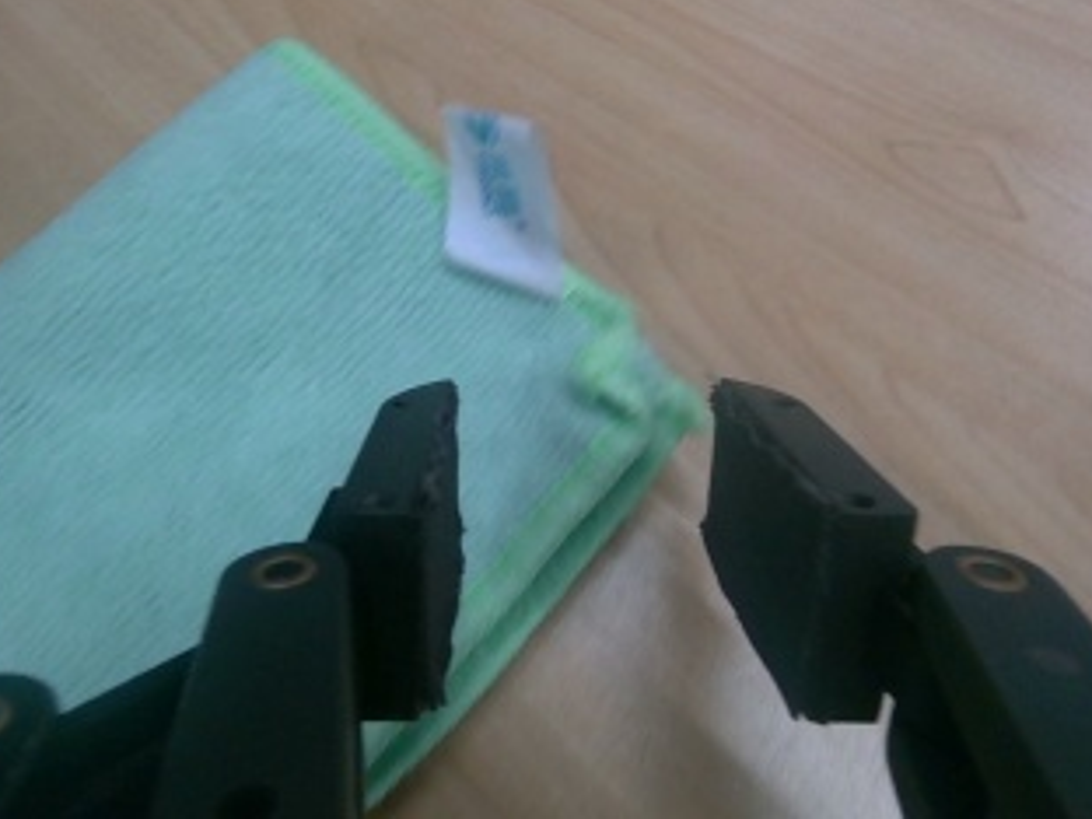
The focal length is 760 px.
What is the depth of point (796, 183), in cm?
16.2
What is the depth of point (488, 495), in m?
0.131
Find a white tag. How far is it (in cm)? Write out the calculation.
Position in the image: (502, 211)
Edge pixels: (449, 201), (551, 201)
Size in the image = 551 − 449 = 102 px
Actual size ≈ 2.2 cm
Distance = focal length × actual size / size in the image = 760 × 2.2 / 102 = 16.4 cm
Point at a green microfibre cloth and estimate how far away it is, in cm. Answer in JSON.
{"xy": [103, 432], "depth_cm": 12.9}
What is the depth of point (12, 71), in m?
0.192
